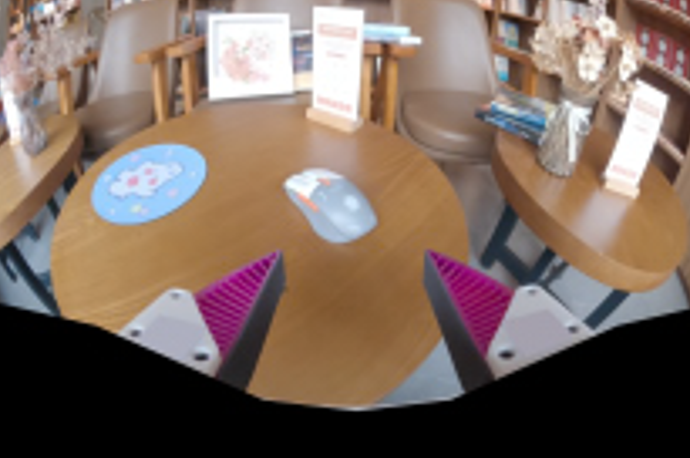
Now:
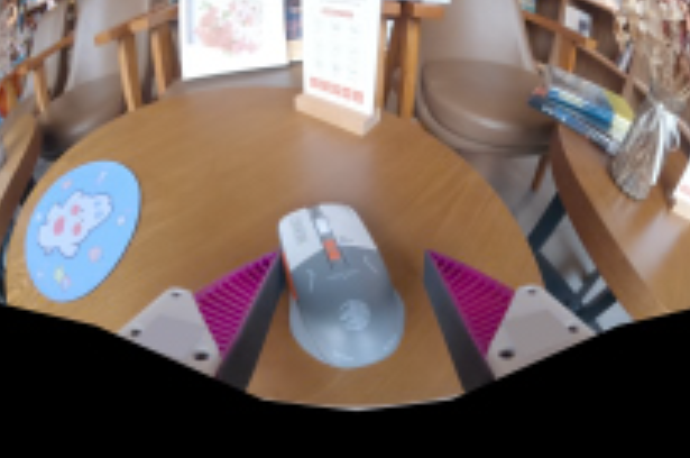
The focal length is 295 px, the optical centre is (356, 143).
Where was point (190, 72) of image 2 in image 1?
[215, 94]
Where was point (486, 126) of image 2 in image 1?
[449, 138]
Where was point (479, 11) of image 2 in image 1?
[452, 48]
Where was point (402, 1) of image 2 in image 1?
[384, 44]
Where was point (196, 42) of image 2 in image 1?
[220, 70]
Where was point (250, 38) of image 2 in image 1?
[264, 70]
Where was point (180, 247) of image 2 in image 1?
[238, 185]
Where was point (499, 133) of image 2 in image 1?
[461, 143]
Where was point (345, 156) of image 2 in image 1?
[339, 143]
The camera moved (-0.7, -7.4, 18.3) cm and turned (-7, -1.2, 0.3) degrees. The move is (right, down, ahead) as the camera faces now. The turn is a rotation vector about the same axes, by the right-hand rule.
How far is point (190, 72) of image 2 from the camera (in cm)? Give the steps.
Same point in image 1: (215, 94)
Lens distortion: too large to triangulate
Depth ≈ 64.1 cm
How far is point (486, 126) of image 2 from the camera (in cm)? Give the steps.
Same point in image 1: (449, 138)
Lens distortion: too large to triangulate
Depth ≈ 58.7 cm
